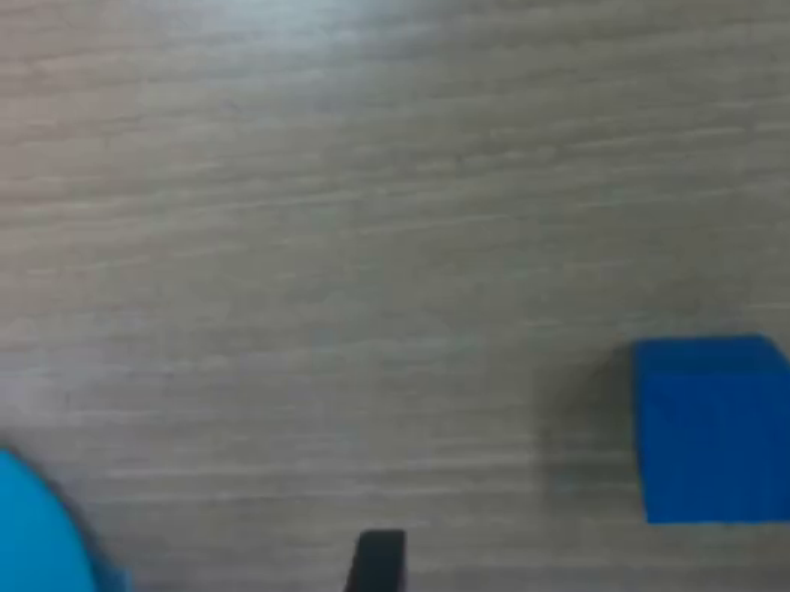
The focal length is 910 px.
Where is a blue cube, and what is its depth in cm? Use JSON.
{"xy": [717, 430], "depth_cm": 15.0}
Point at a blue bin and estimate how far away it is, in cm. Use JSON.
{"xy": [33, 535], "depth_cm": 18.1}
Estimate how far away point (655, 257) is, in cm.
17.4
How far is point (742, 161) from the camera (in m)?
0.171
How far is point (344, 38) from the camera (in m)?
0.174
